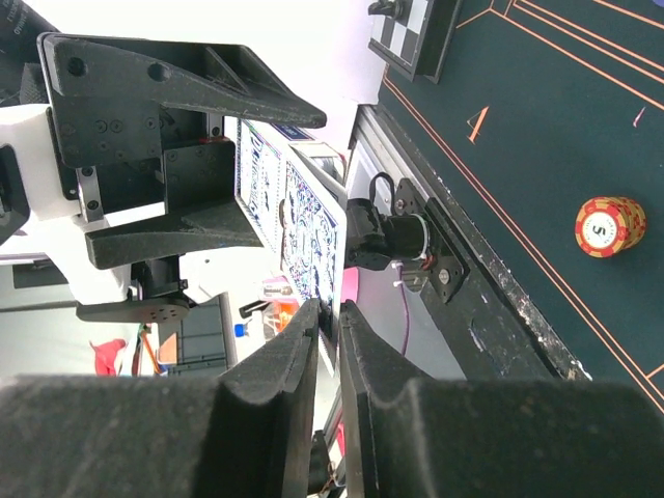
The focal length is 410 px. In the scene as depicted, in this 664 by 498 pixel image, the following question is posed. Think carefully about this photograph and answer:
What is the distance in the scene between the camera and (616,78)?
0.304 m

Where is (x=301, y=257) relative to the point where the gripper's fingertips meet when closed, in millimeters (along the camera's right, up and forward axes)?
(-12, 18, 26)

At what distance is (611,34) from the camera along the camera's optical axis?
30.5cm

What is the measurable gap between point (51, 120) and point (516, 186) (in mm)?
386

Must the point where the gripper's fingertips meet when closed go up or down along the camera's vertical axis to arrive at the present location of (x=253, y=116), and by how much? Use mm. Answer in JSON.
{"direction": "up", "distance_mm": 85}

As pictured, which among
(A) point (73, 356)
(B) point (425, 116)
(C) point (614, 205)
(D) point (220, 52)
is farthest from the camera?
(A) point (73, 356)

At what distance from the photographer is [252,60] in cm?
22.6

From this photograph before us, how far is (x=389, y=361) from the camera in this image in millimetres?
88

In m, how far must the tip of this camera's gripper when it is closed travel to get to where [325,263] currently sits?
0.016

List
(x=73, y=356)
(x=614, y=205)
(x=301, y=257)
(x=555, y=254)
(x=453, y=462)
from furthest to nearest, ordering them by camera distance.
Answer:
(x=73, y=356) → (x=555, y=254) → (x=614, y=205) → (x=301, y=257) → (x=453, y=462)

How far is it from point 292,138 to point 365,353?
0.115 m

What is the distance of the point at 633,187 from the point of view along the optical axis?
0.298 metres

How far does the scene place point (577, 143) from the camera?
339 millimetres

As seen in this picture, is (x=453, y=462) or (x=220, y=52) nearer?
(x=453, y=462)

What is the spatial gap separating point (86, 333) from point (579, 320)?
3264mm

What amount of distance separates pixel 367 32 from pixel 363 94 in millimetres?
109

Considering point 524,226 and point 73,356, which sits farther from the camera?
point 73,356

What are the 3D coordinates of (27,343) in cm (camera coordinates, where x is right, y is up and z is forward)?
(-211.4, -62.9, 278.5)

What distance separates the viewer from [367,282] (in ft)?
2.579

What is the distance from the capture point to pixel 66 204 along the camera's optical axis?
220mm

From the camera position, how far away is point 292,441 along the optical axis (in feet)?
0.236

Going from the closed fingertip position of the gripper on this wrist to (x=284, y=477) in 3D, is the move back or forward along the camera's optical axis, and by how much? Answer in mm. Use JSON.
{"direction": "back", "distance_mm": 82}

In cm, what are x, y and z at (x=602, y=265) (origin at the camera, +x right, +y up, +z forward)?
(21.8, -1.0, 32.5)

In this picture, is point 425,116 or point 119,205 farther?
point 425,116

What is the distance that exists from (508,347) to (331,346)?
0.363 m

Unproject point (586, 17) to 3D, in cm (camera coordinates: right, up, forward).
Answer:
(20.4, 19.0, 32.3)

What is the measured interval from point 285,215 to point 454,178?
14.54 inches
